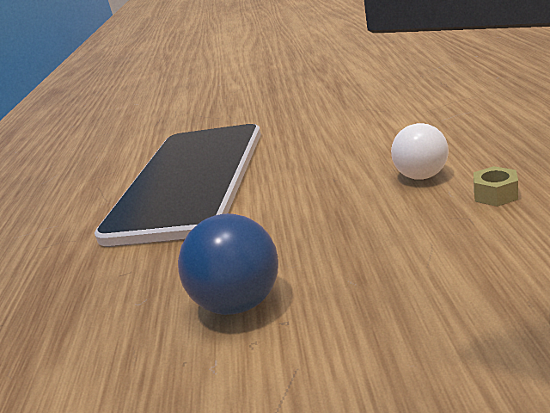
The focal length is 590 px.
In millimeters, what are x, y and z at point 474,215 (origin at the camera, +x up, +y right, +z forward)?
(-4, 91, 270)

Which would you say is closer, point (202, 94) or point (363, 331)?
point (363, 331)

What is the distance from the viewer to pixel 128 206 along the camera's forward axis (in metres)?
0.33

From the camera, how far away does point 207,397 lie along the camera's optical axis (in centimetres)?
20.0

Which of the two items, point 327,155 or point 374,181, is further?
point 327,155

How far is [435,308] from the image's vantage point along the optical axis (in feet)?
0.72

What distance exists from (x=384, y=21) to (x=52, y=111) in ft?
1.70

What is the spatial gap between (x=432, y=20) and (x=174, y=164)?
0.26 m

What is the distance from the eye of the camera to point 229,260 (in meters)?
0.21

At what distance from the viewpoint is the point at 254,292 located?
0.726ft

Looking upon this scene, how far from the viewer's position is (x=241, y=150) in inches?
14.79

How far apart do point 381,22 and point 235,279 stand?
0.363 ft

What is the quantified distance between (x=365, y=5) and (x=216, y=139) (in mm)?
268

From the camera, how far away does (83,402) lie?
210 mm

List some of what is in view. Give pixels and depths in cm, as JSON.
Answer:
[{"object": "ball", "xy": [419, 151], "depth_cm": 29.4}]

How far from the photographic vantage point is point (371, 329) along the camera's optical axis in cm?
21.5

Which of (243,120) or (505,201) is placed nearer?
(505,201)

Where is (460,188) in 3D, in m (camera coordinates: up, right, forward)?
(0.009, 0.093, 0.295)
